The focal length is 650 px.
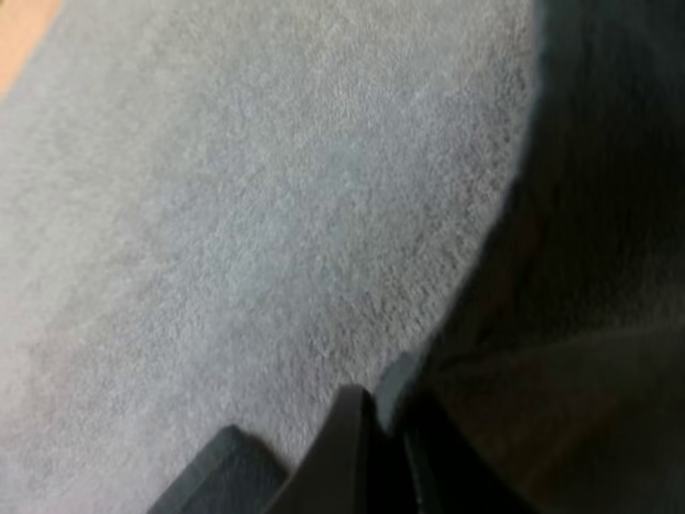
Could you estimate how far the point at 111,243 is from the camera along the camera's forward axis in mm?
402

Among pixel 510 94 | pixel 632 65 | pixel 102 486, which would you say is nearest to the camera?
pixel 632 65

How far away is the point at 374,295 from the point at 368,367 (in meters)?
0.037

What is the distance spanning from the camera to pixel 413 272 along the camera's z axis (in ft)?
1.055

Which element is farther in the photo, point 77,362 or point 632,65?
point 77,362

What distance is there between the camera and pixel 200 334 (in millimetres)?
371

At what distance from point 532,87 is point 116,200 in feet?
0.847

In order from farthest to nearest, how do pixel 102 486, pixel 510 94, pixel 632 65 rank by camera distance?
pixel 102 486
pixel 510 94
pixel 632 65

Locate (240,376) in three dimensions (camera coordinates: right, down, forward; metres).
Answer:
(-0.064, 0.059, 0.358)

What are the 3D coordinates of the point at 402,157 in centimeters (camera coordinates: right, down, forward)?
(2.3, -5.6, 32.9)

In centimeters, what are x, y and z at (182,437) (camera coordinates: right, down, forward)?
(-9.8, 9.5, 37.0)

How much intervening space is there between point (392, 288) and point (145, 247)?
16.0cm

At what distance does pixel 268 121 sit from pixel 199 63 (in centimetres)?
6.2

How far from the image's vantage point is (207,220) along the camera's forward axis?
375mm

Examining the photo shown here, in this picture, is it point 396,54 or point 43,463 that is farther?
point 43,463

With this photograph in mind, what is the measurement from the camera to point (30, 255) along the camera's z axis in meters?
0.429

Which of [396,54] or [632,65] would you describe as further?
[396,54]

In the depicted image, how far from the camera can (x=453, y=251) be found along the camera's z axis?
314 millimetres

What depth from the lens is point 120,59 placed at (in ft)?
1.350

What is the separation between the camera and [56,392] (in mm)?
411

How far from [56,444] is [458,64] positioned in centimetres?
32.7

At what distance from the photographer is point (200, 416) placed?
367mm

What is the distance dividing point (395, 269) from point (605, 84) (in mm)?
136
